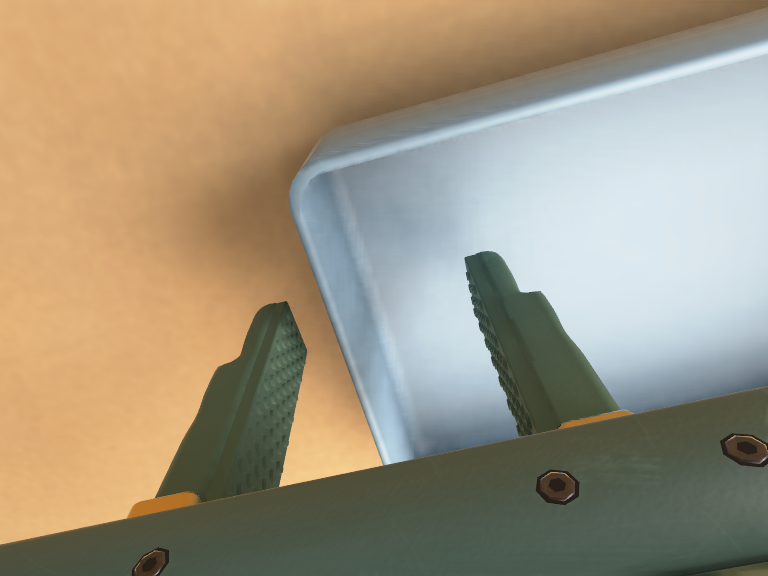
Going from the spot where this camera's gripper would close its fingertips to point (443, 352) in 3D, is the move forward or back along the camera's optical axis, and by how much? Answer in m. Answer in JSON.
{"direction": "forward", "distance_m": 0.034}

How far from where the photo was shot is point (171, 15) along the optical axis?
0.14 metres

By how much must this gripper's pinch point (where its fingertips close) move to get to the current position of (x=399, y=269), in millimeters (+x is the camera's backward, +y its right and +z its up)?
(-18, 6, 12)

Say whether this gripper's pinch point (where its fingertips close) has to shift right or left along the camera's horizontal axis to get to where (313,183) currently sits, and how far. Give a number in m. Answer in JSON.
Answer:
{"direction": "left", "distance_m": 0.018}

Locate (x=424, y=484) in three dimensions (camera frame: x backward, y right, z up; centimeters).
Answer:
(-6.1, 0.5, -2.4)

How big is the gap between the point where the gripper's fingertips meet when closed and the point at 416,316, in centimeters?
3.0

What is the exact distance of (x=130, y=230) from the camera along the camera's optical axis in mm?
172

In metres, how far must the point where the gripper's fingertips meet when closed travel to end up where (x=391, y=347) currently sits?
0.04

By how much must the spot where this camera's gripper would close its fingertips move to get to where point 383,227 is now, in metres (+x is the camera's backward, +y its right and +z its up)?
(-0.011, 0.000, 0.026)

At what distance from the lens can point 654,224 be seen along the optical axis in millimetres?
163

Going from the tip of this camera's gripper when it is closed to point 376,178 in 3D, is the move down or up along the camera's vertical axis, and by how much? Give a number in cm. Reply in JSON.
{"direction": "up", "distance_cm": 4.1}

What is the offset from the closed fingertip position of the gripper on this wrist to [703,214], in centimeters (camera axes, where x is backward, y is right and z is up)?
(-0.9, 10.6, 3.0)

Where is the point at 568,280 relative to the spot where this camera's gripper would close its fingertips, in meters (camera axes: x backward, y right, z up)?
(-0.020, 0.066, 0.008)

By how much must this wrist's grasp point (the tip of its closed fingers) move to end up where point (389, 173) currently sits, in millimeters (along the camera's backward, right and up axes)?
(-3, 2, 42)

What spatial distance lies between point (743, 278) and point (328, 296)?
0.15m

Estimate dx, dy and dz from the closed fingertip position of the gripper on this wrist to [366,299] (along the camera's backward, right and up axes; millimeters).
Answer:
(-19, -6, 2)

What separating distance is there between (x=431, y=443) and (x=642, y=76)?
15.6cm

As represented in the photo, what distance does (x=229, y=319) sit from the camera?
0.620ft

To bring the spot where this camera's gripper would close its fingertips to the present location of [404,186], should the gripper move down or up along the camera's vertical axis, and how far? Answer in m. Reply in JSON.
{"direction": "up", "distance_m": 0.038}

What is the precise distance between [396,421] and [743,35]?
0.14 metres
